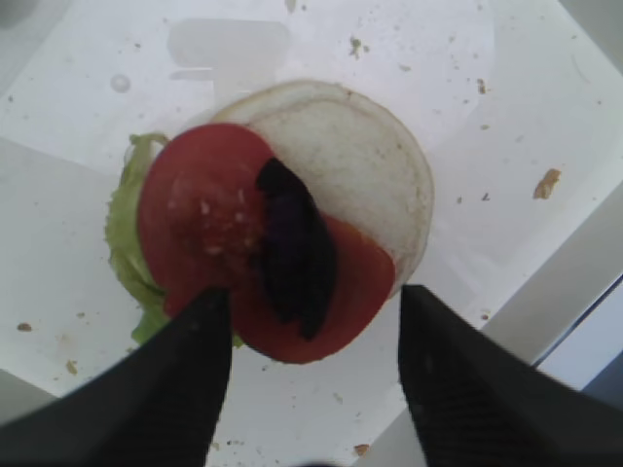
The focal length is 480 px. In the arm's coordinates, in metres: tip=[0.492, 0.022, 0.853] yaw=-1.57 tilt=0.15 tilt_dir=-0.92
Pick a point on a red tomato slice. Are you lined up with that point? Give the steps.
Red tomato slice: pixel (201, 223)
Where the gripper would land: (307, 286)
Error right in the picture ≈ -0.030 m
Error up in the picture ≈ 0.018 m
Picture right, in the arm's axes = (cos(yaw), sin(yaw)) = (cos(-1.57), sin(-1.57)) = (0.001, -1.000)
Picture up, in the arm's axes = (-sin(yaw), cos(yaw)) = (1.000, 0.001)
Move = error right × picture right + error up × picture up = -0.030 × (0.001, -1.000) + 0.018 × (1.000, 0.001) = (0.018, 0.030) m
Goal = tip + move = (0.492, 0.022) + (0.018, 0.030) = (0.510, 0.052) m
Distance to move = √(0.018² + 0.030²) = 0.035 m
Lined up (within 0.02 m)? 0.035 ≥ 0.02, so no
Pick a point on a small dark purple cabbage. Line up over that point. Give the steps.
Small dark purple cabbage: pixel (297, 251)
Where the gripper would land: (307, 286)
Error right in the picture ≈ -0.002 m
Error up in the picture ≈ 0.011 m
Picture right, in the arm's axes = (cos(yaw), sin(yaw)) = (cos(-1.57), sin(-1.57)) = (0.001, -1.000)
Picture up, in the arm's axes = (-sin(yaw), cos(yaw)) = (1.000, 0.001)
Move = error right × picture right + error up × picture up = -0.002 × (0.001, -1.000) + 0.011 × (1.000, 0.001) = (0.011, 0.002) m
Goal = tip + move = (0.492, 0.022) + (0.011, 0.002) = (0.503, 0.024) m
Distance to move = √(0.011² + 0.002²) = 0.011 m
Lined up to begin with (within 0.02 m)? 0.011 < 0.02, so yes
